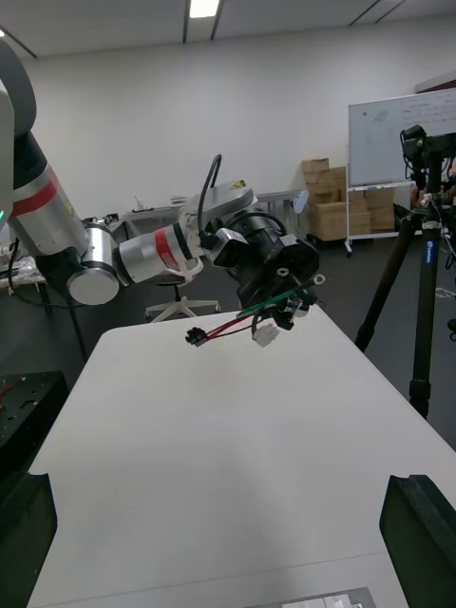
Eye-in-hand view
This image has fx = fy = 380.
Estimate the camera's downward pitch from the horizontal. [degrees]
20

